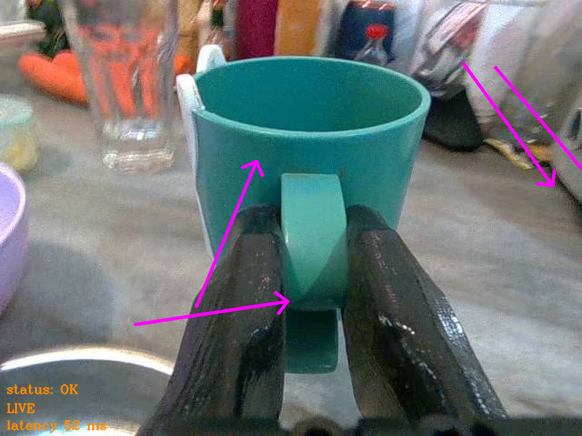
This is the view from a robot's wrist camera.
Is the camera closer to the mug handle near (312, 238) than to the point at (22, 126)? Yes.
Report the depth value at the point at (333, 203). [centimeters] Approx. 8.4 centimeters.
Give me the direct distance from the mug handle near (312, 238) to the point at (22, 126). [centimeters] Approx. 29.0 centimeters.
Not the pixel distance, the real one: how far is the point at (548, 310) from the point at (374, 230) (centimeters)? Approx. 20.6 centimeters.
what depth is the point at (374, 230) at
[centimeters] Approx. 7.6 centimeters.
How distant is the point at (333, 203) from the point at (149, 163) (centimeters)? Approx. 25.9 centimeters.
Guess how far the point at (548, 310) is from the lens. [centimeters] Approx. 22.0 centimeters.
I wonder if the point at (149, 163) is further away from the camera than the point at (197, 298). Yes.
